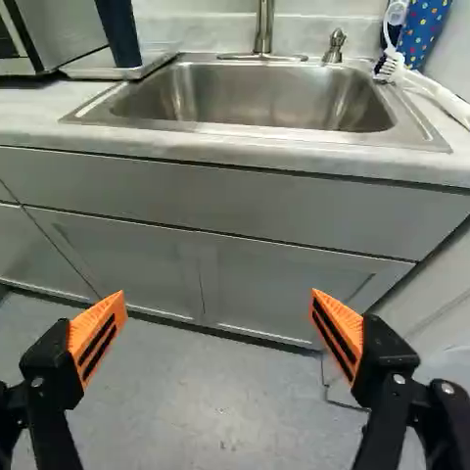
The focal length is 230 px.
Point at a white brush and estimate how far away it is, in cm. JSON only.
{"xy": [442, 96], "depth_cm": 40.4}
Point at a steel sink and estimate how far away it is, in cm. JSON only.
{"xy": [256, 98], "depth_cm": 70.1}
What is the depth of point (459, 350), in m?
0.38
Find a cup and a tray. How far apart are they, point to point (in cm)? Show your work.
Cup: pixel (119, 34), depth: about 56.0 cm
Tray: pixel (156, 61), depth: about 59.0 cm
Difference in the image plane: about 9.3 cm
Depth difference = 59.0 - 56.0 = 3.0 cm
Distance = sqrt(difference in the image plane^2 + depth difference^2) = sqrt(9.3^2 + 3.0^2) = 9.8 cm
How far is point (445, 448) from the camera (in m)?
0.08
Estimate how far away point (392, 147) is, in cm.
32.5
